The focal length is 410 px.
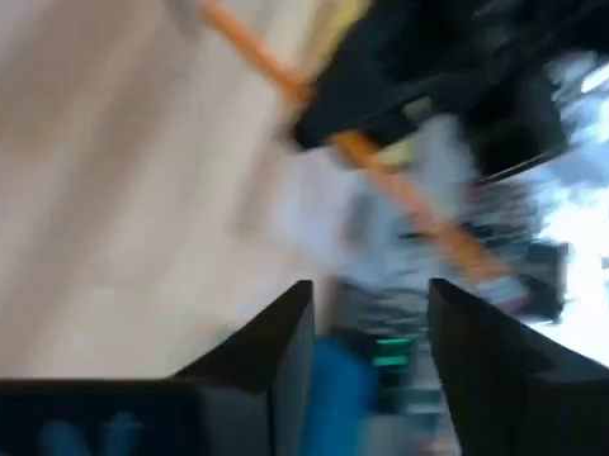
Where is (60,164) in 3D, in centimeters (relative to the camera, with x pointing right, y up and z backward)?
(-11.9, 3.1, -20.5)

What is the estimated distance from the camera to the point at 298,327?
77 mm

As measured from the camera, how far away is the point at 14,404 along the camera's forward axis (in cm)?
3.5

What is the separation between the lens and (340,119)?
0.154 m

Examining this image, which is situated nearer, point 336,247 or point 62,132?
point 62,132

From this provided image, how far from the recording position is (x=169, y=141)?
264mm

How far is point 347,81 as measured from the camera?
155mm

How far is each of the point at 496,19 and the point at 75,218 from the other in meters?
0.214

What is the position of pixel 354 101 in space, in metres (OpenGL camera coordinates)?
(0.019, 0.048, -0.156)

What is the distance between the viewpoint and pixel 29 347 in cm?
19.9

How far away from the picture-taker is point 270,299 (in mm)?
397

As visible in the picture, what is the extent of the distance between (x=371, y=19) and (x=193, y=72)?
15.8cm

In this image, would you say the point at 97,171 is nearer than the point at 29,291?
No

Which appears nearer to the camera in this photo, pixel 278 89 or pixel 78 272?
pixel 78 272

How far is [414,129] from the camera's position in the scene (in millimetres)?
198

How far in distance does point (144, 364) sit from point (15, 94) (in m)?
0.168

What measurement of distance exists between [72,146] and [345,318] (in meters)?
0.380

